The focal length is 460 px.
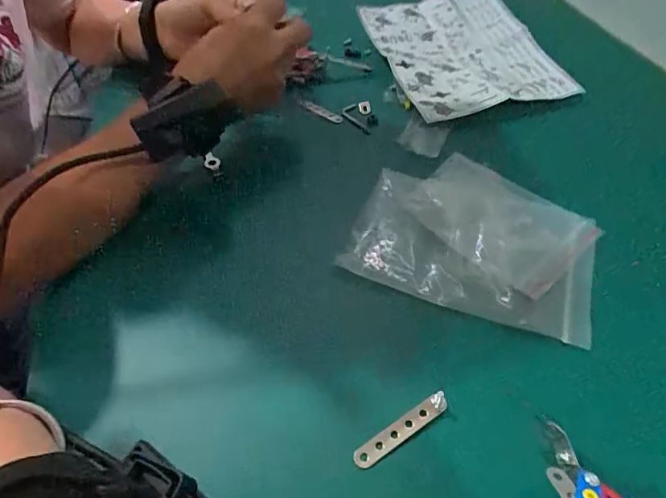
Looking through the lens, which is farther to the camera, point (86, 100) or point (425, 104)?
point (86, 100)

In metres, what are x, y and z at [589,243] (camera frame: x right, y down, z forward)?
(0.179, -0.004, 0.321)

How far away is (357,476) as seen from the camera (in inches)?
9.20

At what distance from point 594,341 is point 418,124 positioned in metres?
0.248

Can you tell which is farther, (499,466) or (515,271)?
(515,271)

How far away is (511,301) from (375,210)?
0.123 meters

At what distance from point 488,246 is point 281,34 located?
0.793 ft

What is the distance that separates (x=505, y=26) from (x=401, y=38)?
0.380 ft

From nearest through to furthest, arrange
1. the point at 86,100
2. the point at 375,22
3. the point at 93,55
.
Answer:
1. the point at 375,22
2. the point at 93,55
3. the point at 86,100

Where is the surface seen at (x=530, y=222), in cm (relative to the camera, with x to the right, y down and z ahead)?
(14.2, -1.9, 33.0)

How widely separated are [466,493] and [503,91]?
0.369 meters

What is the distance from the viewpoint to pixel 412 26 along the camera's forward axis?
0.544 meters

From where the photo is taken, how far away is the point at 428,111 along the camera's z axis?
0.438 metres

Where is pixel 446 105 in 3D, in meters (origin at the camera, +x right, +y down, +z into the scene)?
(0.111, -0.140, 0.449)

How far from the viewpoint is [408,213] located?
1.126ft

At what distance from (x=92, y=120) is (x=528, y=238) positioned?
976 millimetres

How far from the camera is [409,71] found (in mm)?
489

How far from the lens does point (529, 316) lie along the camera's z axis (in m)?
0.285

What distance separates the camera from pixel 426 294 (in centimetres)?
31.0

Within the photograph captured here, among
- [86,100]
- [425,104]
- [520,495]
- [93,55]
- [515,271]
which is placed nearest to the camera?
[520,495]

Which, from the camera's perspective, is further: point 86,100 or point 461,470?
point 86,100

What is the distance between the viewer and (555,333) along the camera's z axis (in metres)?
0.277

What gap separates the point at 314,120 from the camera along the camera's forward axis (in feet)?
1.521
